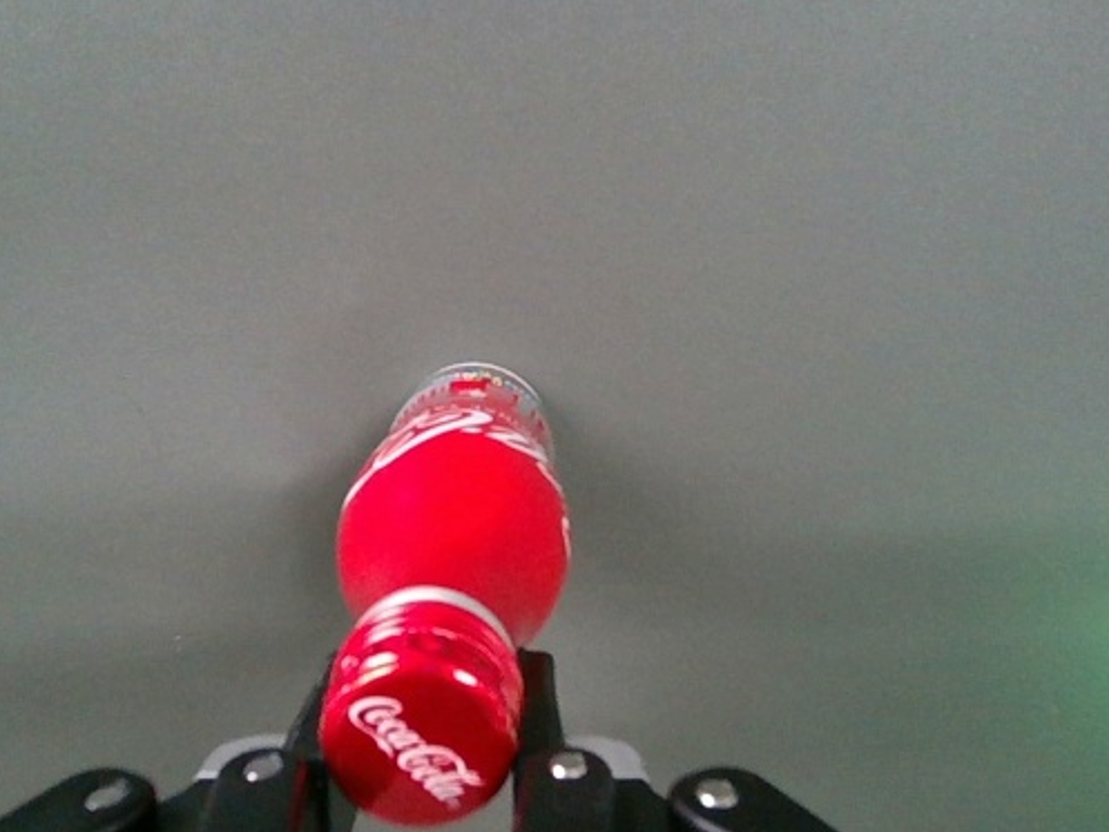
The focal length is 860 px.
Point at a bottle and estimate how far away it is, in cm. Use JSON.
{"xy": [454, 531], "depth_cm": 15.4}
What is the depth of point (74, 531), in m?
0.298
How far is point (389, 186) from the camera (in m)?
0.277
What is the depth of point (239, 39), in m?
0.267
